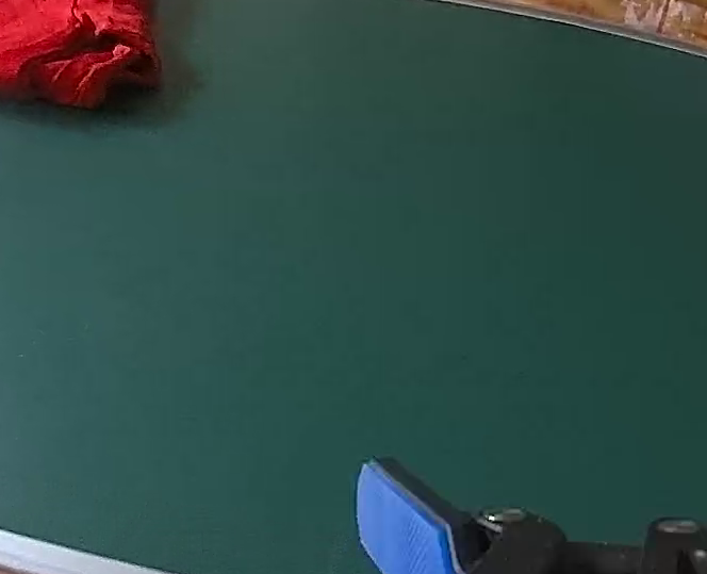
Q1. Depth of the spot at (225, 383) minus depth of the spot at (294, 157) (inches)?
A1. -5.3 in.

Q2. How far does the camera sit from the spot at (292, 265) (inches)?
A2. 16.6 in.

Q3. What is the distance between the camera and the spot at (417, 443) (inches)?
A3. 13.9 in.

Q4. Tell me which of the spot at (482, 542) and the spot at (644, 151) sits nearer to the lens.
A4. The spot at (482, 542).

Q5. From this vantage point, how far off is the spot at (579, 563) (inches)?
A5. 3.7 in.

